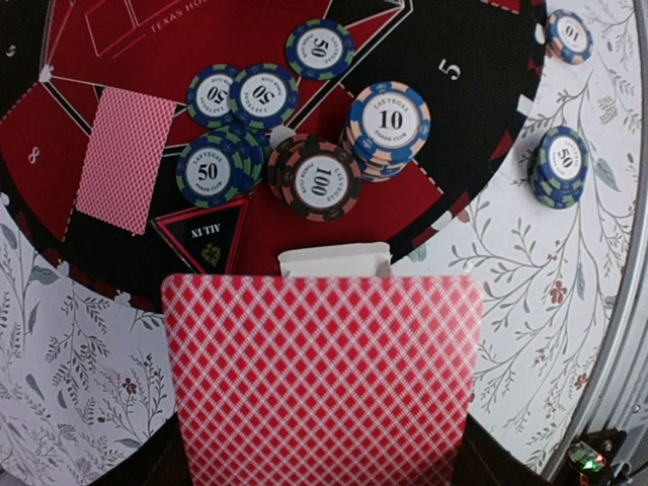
More than 300mm between the camera and the spot at x=427, y=254?
Answer:
No.
Let me know the depth of the spot at x=254, y=55. Roughly is fine.
Answer:
Roughly 184mm.
the depth at the spot at x=152, y=354? Roughly is fine.
Answer:
Roughly 220mm.
